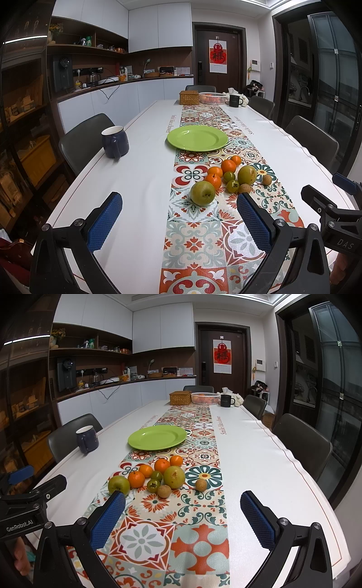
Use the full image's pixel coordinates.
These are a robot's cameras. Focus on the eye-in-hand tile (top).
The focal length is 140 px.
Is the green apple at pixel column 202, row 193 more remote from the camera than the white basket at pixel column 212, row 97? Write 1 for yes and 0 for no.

0

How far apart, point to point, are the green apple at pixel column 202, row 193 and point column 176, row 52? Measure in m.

Around 2.422 m.

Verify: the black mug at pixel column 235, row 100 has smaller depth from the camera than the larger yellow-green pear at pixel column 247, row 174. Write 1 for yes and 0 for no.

0

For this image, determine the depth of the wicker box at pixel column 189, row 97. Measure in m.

Looks like 1.042 m.

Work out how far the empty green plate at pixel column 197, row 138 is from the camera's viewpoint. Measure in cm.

Its depth is about 51.6 cm.

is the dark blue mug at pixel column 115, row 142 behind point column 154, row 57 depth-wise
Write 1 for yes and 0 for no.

0

